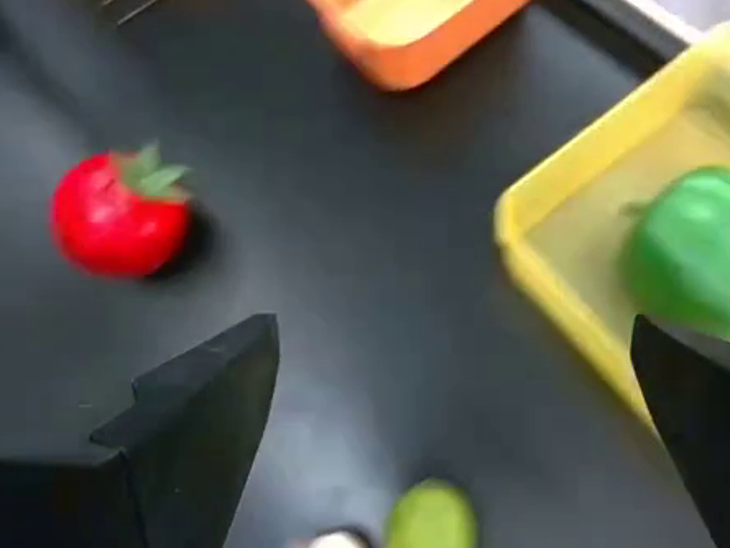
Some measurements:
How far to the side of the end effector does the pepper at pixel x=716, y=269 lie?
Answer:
right: 12.5 centimetres
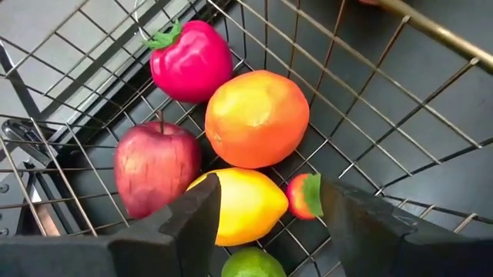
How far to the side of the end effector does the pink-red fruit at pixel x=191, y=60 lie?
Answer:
left: 5.5 centimetres
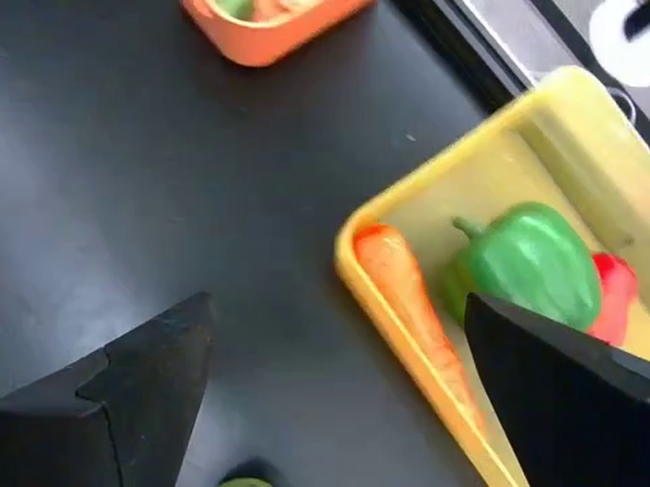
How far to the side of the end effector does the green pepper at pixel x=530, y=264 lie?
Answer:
right: 10.2 centimetres
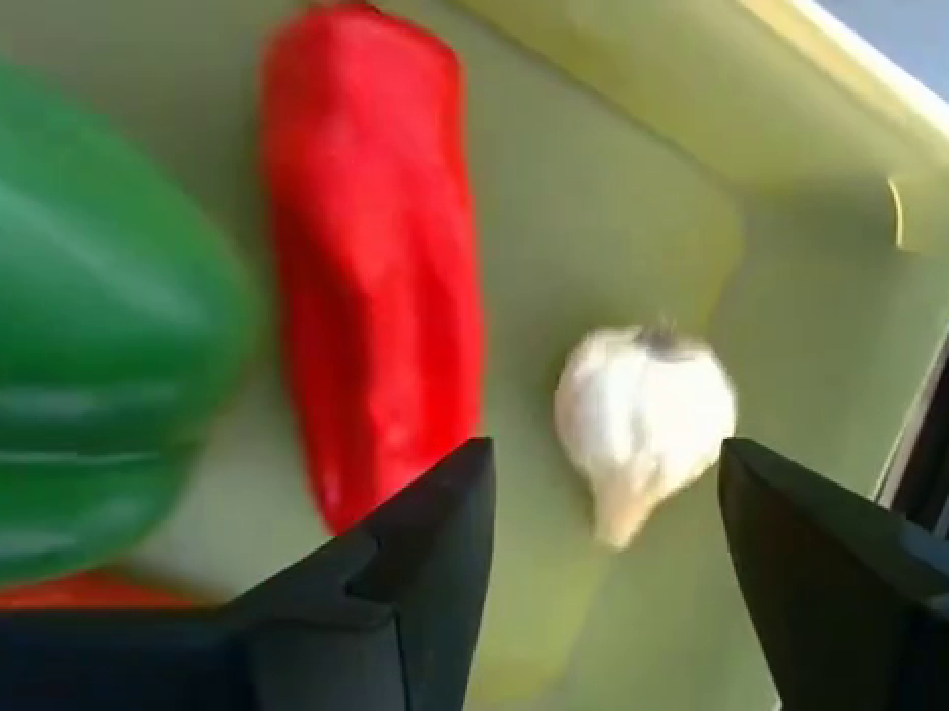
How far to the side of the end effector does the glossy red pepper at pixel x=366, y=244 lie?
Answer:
left: 4.7 centimetres
